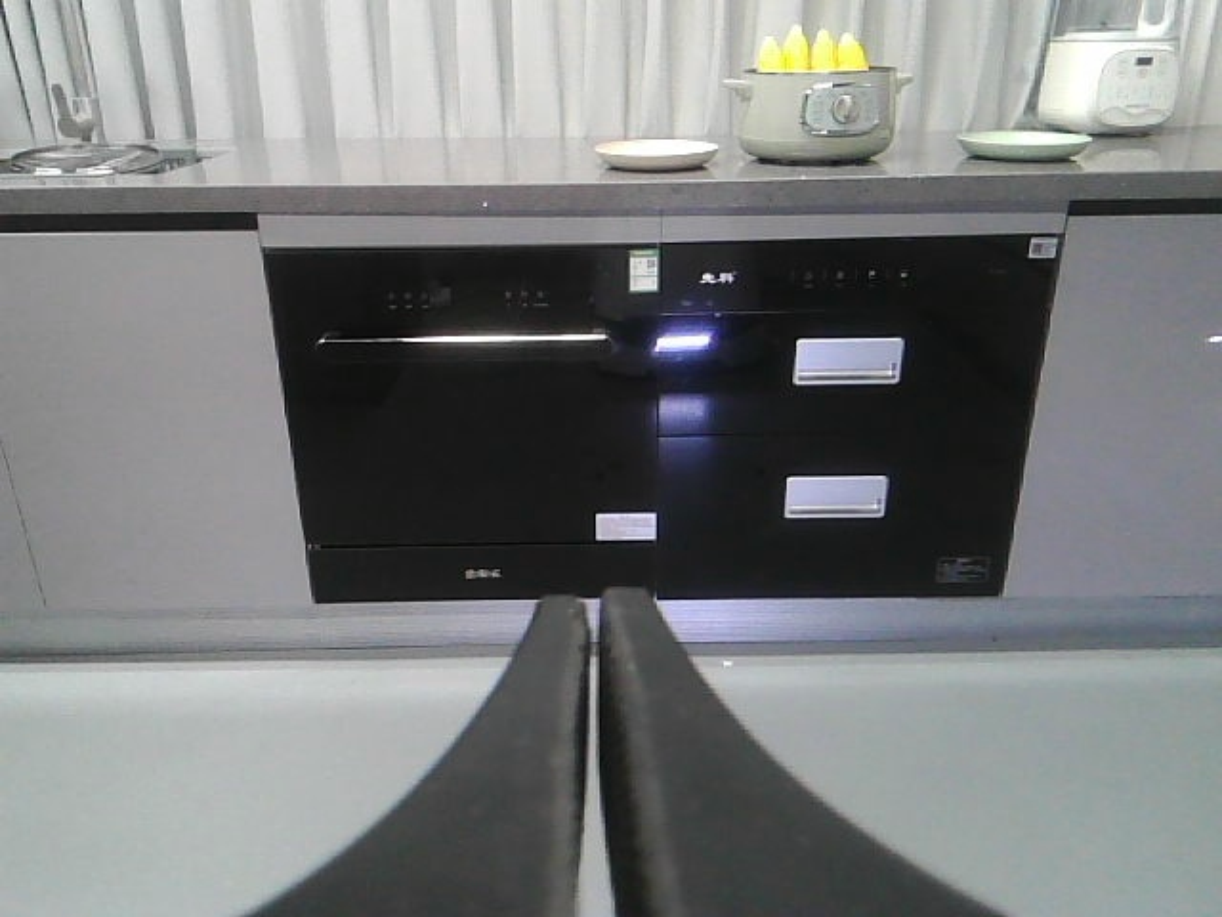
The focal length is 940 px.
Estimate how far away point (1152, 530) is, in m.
1.558
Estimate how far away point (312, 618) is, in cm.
162.3
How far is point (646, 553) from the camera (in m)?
1.579
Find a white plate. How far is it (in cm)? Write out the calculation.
Pixel: (621, 153)
Edges: (600, 155), (713, 155)
Span in the image = 713 - 600 = 113 px
Actual span ~ 16.9 cm
Distance from the camera = focal length * actual span / span in the image = 940 * 16.9 / 113 = 140.6 cm
